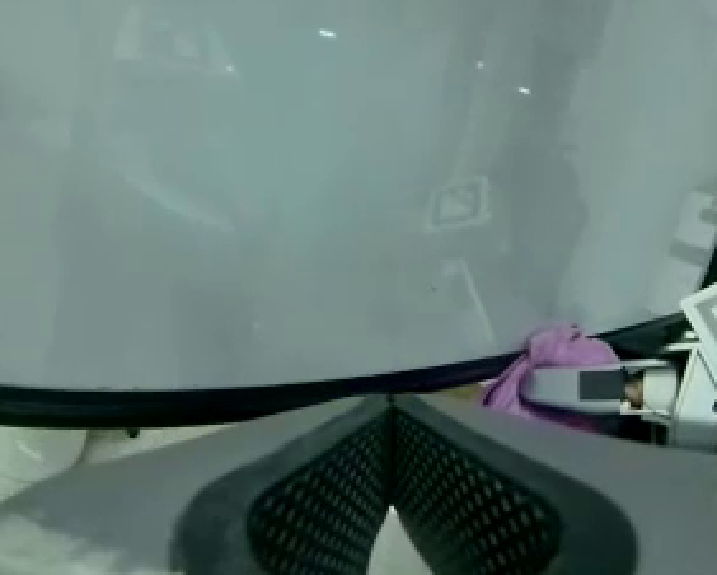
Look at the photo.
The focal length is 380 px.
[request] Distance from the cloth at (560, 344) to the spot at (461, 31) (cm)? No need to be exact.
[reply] approx 24 cm
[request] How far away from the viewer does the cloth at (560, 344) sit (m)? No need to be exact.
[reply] It's 0.29 m away.
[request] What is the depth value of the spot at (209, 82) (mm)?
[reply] 156 mm.
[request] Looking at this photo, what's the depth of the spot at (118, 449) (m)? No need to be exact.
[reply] 0.98 m.
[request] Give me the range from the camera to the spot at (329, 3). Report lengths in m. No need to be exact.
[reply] That's 0.16 m.
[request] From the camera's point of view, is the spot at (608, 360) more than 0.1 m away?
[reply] yes
